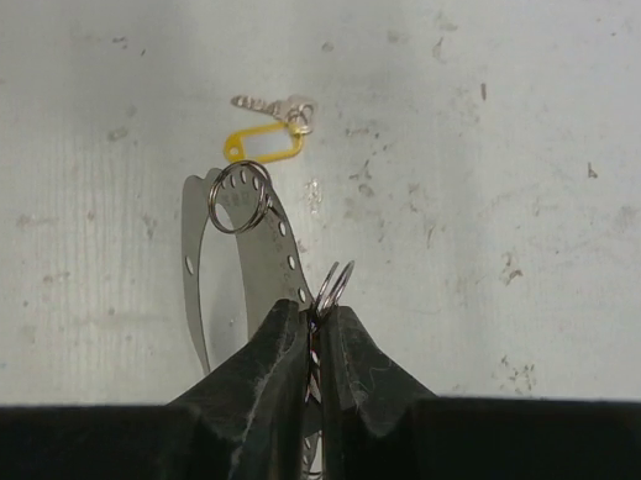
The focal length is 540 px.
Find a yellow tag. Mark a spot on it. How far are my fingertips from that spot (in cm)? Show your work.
Where the fingertips would meet: at (312, 317), depth ~ 14.9 cm
Yellow tag: at (256, 142), depth ~ 33.1 cm
Ahead = object depth - fingertip depth = 33.1 - 14.9 = 18.2 cm
Right of the fingertips ~ -3.8 cm
Down from the fingertips ~ -8.6 cm
Distance = sqrt(ahead**2 + right**2 + down**2) = sqrt(18.2**2 + (-3.8)**2 + (-8.6)**2) = 20.5 cm
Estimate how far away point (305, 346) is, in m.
0.120
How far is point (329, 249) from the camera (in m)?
0.326
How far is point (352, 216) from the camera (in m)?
0.333
